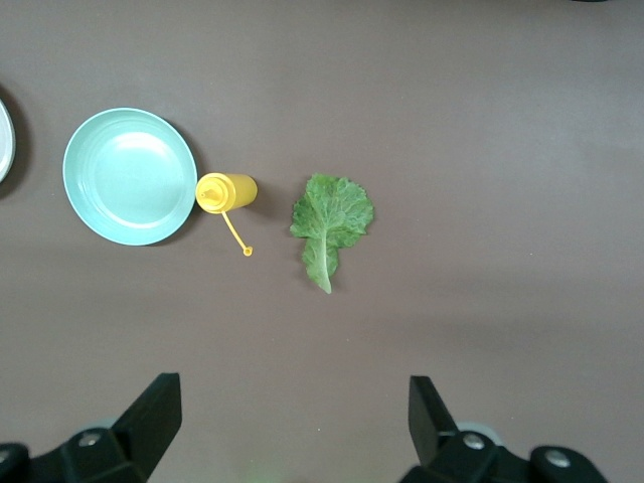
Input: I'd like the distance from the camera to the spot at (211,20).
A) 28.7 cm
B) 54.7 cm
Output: B
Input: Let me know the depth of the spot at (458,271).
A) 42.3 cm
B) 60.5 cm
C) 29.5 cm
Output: B
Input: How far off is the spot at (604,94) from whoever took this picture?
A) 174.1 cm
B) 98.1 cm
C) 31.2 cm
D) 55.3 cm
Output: D
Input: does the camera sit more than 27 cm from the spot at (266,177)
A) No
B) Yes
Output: B
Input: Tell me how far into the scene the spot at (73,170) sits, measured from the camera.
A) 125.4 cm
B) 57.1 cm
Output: B
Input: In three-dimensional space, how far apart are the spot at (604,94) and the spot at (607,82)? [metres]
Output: 0.016 m
